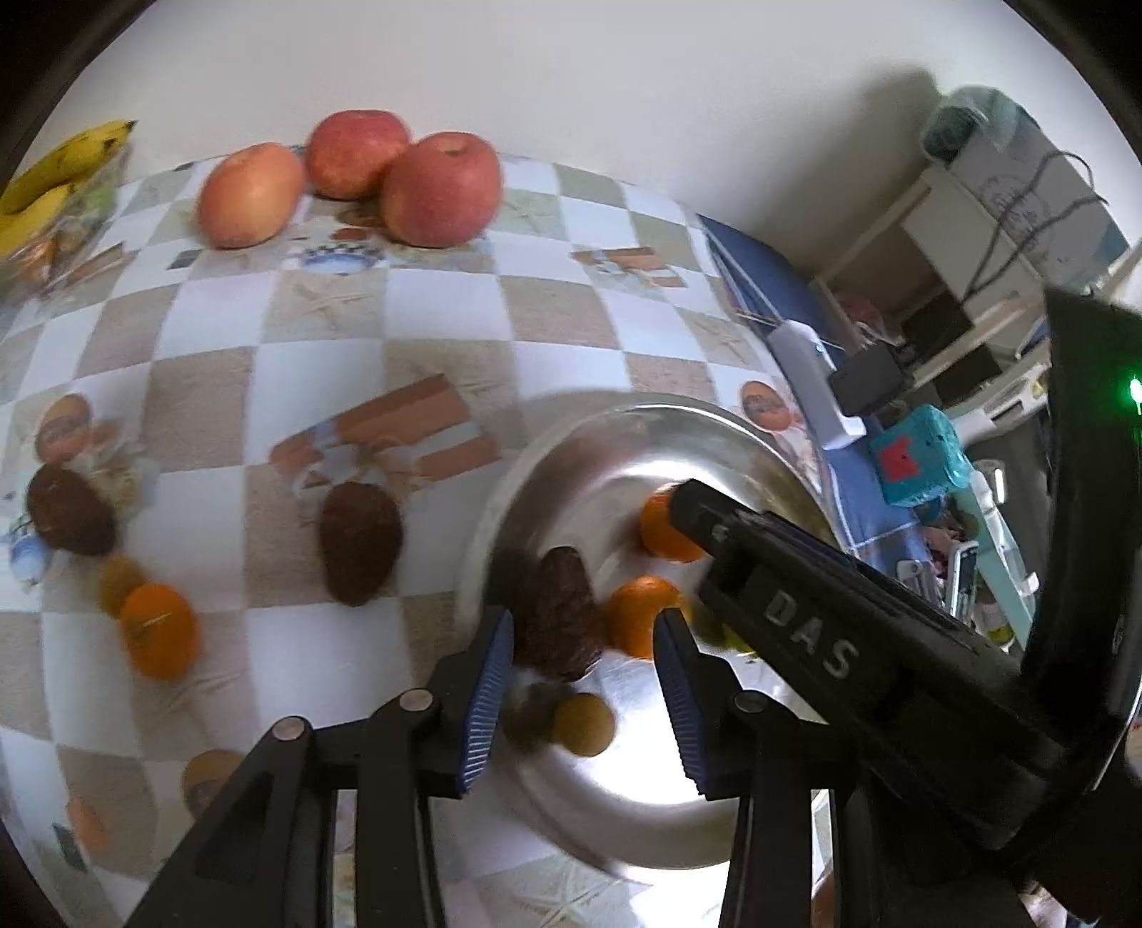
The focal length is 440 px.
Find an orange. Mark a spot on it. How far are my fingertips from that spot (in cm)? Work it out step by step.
Where the fingertips would meet: at (577, 616), depth ~ 13.1 cm
Orange: at (632, 610), depth ~ 17.3 cm
Forward = object depth - fingertip depth = 17.3 - 13.1 = 4.2 cm
Right of the fingertips ~ 2.2 cm
Down from the fingertips ~ 0.9 cm
Straight-line distance = sqrt(forward**2 + right**2 + down**2) = sqrt(4.2**2 + 2.2**2 + 0.9**2) = 4.8 cm
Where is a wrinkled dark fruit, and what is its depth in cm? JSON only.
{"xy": [358, 530], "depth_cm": 13.8}
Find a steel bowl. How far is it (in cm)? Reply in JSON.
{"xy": [624, 810], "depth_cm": 15.9}
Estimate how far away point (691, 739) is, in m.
0.08
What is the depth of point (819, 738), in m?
0.07
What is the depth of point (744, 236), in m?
0.44
